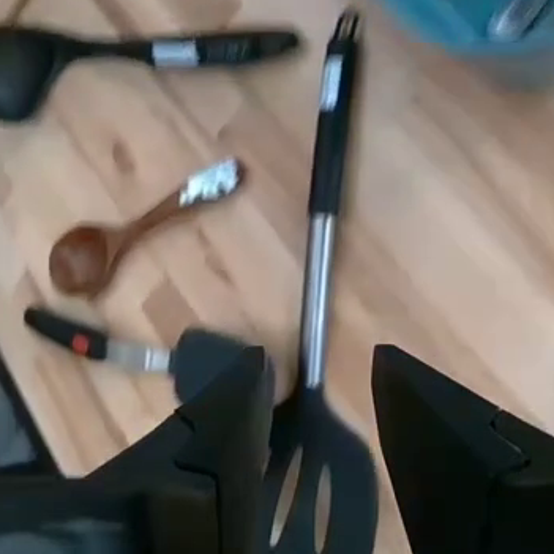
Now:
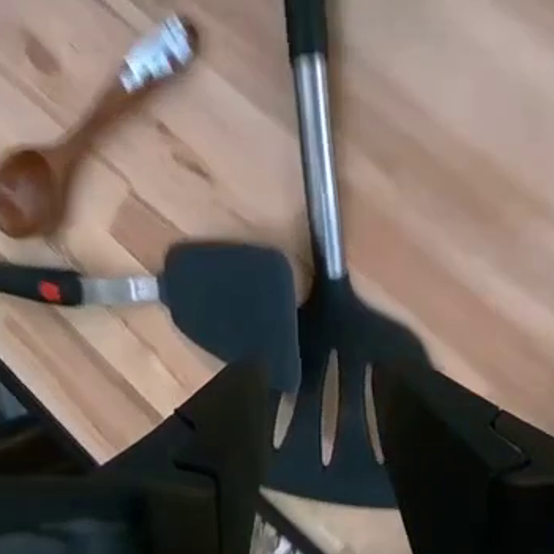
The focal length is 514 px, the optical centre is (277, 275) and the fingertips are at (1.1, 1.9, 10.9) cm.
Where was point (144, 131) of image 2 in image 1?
[187, 235]
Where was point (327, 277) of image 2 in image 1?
[305, 385]
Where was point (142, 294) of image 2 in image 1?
[155, 363]
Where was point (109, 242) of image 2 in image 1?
[139, 315]
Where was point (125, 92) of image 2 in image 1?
[178, 203]
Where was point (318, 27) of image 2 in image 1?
[333, 195]
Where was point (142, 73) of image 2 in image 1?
[195, 192]
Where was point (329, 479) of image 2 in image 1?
out of view
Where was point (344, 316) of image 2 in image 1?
[314, 419]
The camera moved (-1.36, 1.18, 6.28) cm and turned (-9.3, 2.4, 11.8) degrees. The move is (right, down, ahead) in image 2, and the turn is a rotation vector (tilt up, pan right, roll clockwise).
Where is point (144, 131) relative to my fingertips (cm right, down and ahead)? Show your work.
Same point in image 1: (187, 235)
Lens distortion: small
With the camera's turn undone = (187, 235) rotated by (9.3, -2.4, -11.8) degrees = (147, 172)
Parallax in y = 172 - 131 = 41 px
Pixels from centre = 172 - 275 = -103 px
Depth = (focal length * move down - pixels from centre * move ahead) / parallax = (514 * 1.18 - (-103) * 6.28) / 41 = (606.52 - (-646.84)) / 41 = 1253.36 / 41 = 30.6 cm
Right of the camera = (x - centre x) * depth / focal length = (144 - 277) * 30.6 / 514 = -7.9 cm
Down from the camera = (y - centre y) * depth / focal length = (131 - 275) * 30.6 / 514 = -8.6 cm
From the fingertips = (right, down, depth) - fingertips = (-7.9, -8.6, 30.6) - (1.1, 1.9, 10.9) = (-9.0, -10.5, 19.7) cm
Between the fingers? no
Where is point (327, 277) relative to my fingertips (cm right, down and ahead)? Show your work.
Same point in image 1: (305, 385)
Lens distortion: small
With the camera's turn undone = (305, 385) rotated by (9.3, -2.4, -11.8) degrees = (296, 295)
Parallax in x = 296 - 327 = -31 px
Pixels from centre = 296 - 277 = 19 px
Depth = (focal length * move right - pixels from centre * move ahead) / parallax = (514 * (-1.36) - 19 * 6.28) / (-31) = (-699.04 - 119.32) / (-31) = -818.36 / (-31) = 26.4 cm
Right of the camera = (x - centre x) * depth / focal length = (327 - 277) * 26.4 / 514 = 2.6 cm
Down from the camera = (y - centre y) * depth / focal length = (277 - 275) * 26.4 / 514 = 0.1 cm
From the fingertips = (right, down, depth) - fingertips = (2.6, 0.1, 26.4) - (1.1, 1.9, 10.9) = (1.5, -1.8, 15.5) cm
Between the fingers? no
